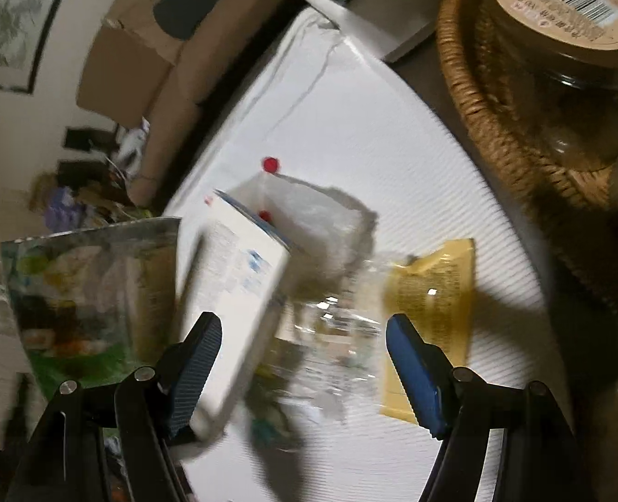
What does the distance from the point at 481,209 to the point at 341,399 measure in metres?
0.201

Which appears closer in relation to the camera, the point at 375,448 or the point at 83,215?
the point at 375,448

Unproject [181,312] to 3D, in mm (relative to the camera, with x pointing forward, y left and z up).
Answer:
(289, 140, -69)

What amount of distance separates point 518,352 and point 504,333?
0.017 meters

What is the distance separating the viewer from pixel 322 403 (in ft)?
0.826

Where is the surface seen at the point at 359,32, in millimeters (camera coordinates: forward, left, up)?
(200, -48, 198)

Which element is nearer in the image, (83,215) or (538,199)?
(538,199)

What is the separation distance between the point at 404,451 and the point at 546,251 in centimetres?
18.8

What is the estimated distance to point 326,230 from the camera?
24.0cm

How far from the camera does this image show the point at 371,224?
240mm

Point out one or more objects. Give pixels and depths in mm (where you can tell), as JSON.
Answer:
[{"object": "yellow sachet", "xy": [433, 310], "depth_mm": 185}, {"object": "brown-lidded jar", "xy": [562, 6]}, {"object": "bench", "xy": [373, 140], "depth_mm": 245}, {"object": "glossy food pouch", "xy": [92, 287]}, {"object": "crinkled clear wrapper", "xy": [332, 338]}, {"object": "wicker basket", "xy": [479, 98], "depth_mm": 117}]

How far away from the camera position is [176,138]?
98.4cm

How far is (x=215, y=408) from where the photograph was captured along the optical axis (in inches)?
8.85

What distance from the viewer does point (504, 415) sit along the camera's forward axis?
0.058 meters

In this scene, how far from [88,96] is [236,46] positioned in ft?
3.772

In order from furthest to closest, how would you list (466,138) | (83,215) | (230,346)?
(83,215) > (230,346) > (466,138)

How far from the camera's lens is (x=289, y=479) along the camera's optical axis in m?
0.269

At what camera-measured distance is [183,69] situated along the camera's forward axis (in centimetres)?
90.0
